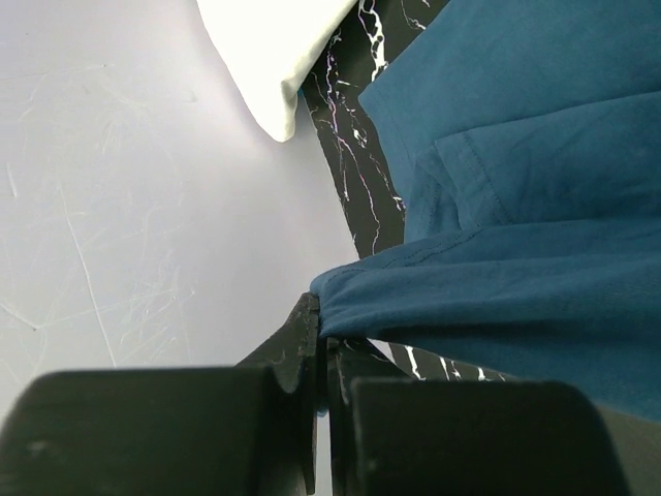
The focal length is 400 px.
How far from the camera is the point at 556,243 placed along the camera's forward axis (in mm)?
184

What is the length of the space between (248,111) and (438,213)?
0.267m

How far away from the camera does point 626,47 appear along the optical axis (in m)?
0.170

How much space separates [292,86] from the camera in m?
0.359

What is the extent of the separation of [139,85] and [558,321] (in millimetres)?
404

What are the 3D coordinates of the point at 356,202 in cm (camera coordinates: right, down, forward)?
(2.2, -4.4, 35.8)

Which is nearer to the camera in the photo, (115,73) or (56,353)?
(56,353)

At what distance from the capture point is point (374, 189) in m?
0.334

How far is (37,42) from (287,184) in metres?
0.252

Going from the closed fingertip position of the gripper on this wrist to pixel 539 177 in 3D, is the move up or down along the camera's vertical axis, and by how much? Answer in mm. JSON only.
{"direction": "up", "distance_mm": 57}

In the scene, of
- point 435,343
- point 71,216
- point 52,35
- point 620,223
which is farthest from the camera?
point 52,35

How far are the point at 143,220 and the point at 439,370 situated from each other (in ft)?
0.930

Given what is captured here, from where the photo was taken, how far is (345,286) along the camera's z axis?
0.471 feet

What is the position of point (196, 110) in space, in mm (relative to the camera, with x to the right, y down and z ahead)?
(-137, -144, 407)

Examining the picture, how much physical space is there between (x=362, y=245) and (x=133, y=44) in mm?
298

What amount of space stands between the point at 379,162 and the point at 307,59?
105 mm

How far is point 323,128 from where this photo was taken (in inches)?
14.76

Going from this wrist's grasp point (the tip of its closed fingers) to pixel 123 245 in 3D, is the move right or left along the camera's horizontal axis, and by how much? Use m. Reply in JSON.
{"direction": "left", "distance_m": 0.177}

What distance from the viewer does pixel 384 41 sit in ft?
0.950

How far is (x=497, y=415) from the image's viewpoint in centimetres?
3.2

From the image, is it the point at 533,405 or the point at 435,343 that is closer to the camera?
the point at 533,405

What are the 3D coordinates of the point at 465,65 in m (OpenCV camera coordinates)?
(0.077, -0.108, 0.232)

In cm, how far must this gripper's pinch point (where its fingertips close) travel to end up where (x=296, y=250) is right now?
27.4

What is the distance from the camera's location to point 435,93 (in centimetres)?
25.3

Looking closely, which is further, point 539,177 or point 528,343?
point 539,177

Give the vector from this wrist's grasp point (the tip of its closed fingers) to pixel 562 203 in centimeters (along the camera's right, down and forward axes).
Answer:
(11.6, -4.3, 4.8)

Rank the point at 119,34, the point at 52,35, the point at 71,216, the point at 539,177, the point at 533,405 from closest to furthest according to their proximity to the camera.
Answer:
the point at 533,405, the point at 539,177, the point at 71,216, the point at 52,35, the point at 119,34
